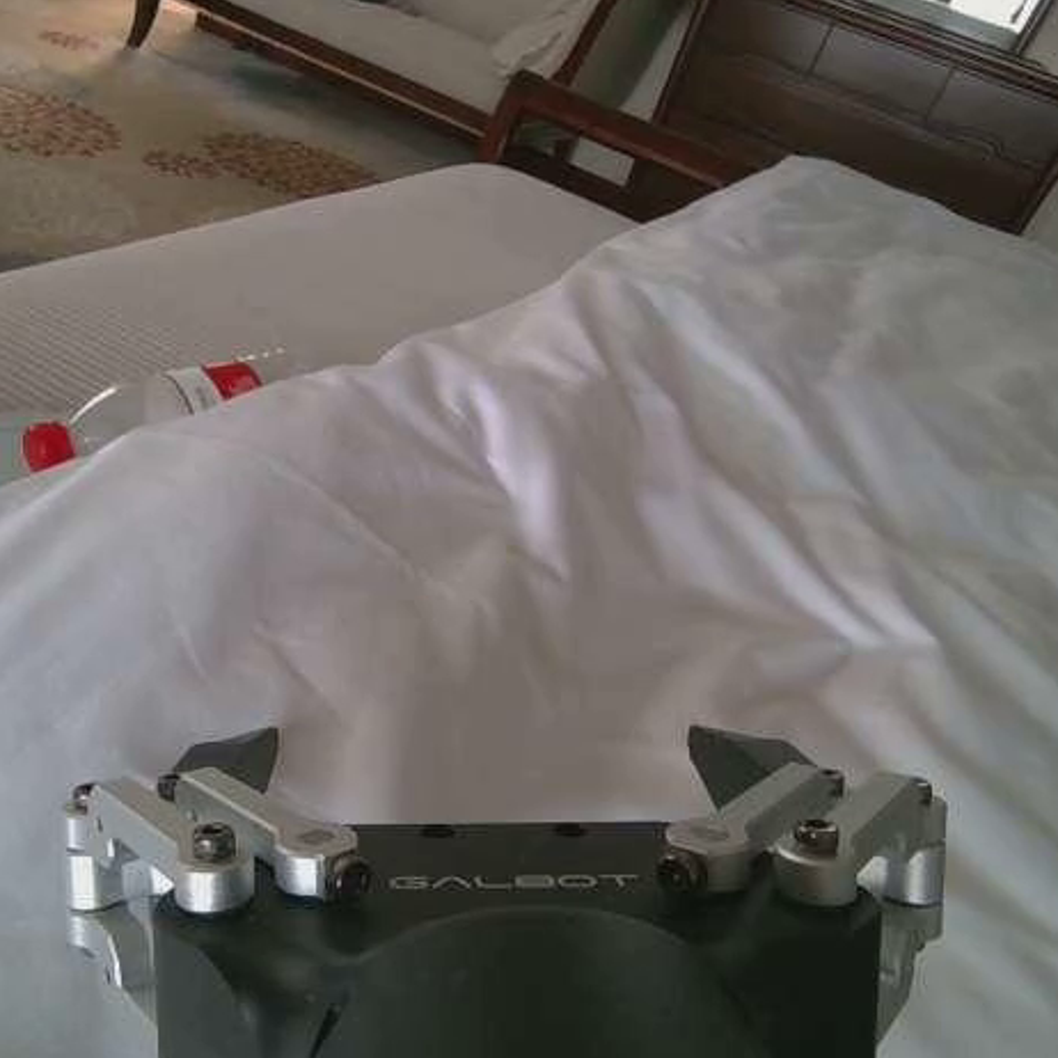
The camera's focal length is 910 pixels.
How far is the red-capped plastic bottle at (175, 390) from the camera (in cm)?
60.6
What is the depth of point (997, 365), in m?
0.736
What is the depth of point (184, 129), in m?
2.661
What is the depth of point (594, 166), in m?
3.274
